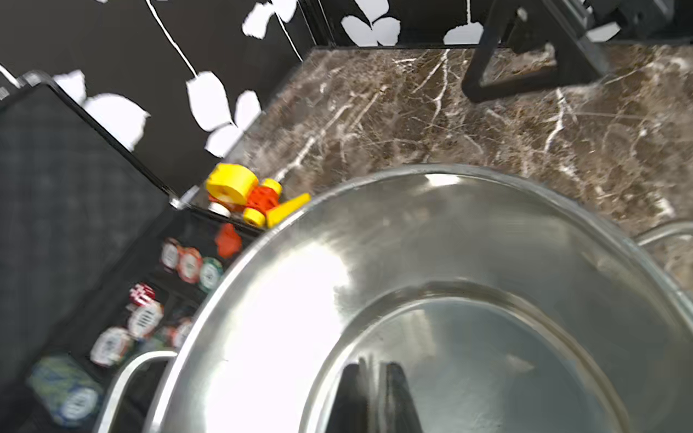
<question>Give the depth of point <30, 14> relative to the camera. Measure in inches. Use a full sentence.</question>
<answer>The z-distance from the camera to point <30, 14> is 16.5in.</answer>
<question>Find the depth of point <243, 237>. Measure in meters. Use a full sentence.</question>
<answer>Looking through the camera, point <243, 237> is about 0.466m away.</answer>
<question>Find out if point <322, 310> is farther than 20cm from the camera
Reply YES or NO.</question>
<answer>YES</answer>
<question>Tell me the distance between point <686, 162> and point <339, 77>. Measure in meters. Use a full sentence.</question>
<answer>The actual distance between point <686, 162> and point <339, 77> is close to 0.508m.</answer>
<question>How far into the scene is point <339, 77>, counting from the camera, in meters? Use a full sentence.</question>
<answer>In camera coordinates, point <339, 77> has a depth of 0.651m.</answer>
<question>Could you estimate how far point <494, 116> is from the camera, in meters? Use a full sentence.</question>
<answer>The distance between the lens and point <494, 116> is 0.465m.</answer>
